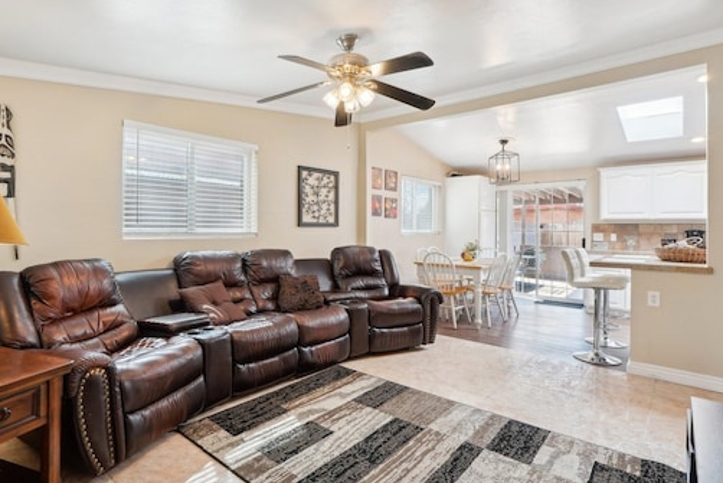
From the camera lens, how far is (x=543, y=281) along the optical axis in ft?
24.9

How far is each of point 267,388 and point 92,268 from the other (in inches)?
62.6

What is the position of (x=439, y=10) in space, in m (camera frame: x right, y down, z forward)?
(0.51, -1.54, 2.68)

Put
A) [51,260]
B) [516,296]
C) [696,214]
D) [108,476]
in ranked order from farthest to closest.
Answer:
[516,296], [696,214], [51,260], [108,476]

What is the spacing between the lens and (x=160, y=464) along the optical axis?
2.07m

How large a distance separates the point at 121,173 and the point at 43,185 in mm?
600

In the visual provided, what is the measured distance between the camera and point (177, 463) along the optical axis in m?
2.09

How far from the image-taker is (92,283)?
266cm

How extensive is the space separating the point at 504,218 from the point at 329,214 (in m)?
4.21

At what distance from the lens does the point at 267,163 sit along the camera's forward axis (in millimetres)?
4470

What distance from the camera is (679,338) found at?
141 inches

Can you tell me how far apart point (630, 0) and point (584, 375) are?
285 centimetres

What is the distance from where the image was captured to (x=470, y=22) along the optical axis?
2876mm

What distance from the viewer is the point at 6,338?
2.04 metres

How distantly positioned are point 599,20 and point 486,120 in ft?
9.28

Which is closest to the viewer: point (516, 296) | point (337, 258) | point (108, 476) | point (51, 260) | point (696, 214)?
point (108, 476)

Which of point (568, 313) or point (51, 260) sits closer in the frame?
point (51, 260)

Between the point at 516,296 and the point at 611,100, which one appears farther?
the point at 516,296

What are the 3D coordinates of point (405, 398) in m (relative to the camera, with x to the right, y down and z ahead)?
(0.31, 1.15, 3.01)

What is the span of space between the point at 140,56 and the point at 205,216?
1.61 m

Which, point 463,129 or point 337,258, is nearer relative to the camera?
point 337,258

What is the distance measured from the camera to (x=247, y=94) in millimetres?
4131

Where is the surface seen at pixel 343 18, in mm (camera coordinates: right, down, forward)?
(-133, -1516, 2652)
